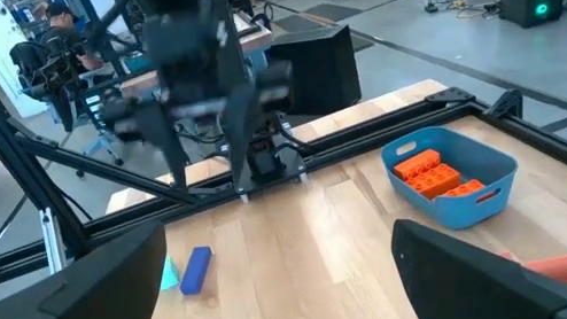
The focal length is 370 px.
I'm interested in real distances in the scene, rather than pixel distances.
Measured point to point, point column 387, row 55 and point column 139, row 83 are 2.52 m apart.
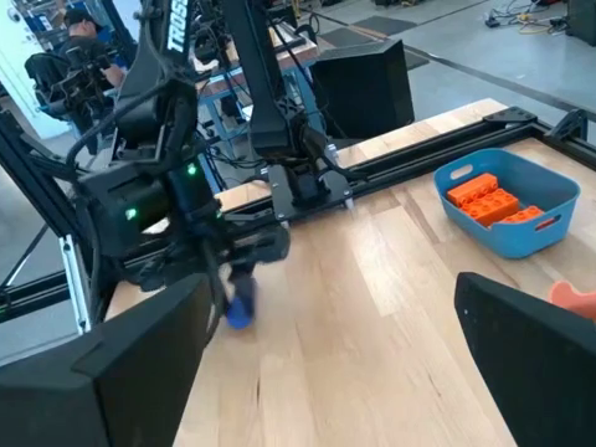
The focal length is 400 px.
Measured point to point, point column 513, row 330 and point column 20, row 39 are 5.62 m apart.
